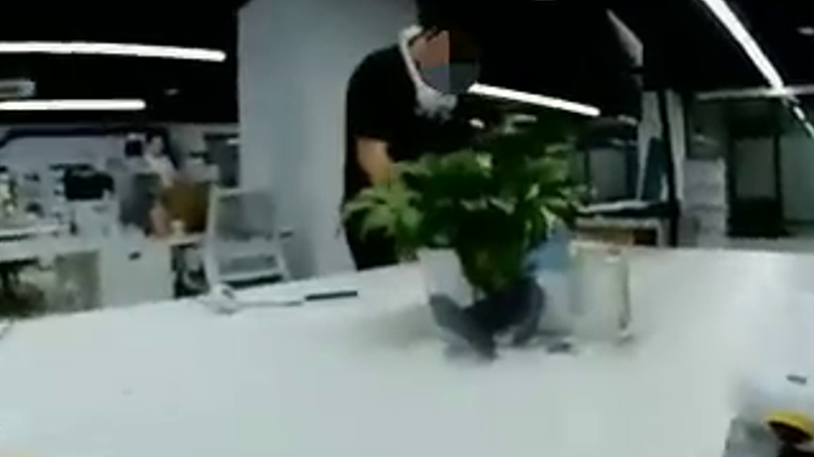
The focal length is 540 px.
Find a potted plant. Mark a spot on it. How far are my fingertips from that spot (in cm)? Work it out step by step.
Where the fingertips would meet: pixel (334, 420), depth ~ 12.4 cm
Potted plant: pixel (473, 213), depth ~ 77.5 cm
Ahead = object depth - fingertip depth = 77.5 - 12.4 = 65.1 cm
Right of the fingertips ~ 19.0 cm
Down from the fingertips ~ -4.9 cm
Straight-line distance = sqrt(ahead**2 + right**2 + down**2) = sqrt(65.1**2 + 19.0**2 + (-4.9)**2) = 68.0 cm
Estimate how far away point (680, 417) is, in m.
0.432
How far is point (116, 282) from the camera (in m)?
2.560
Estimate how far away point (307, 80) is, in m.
3.256
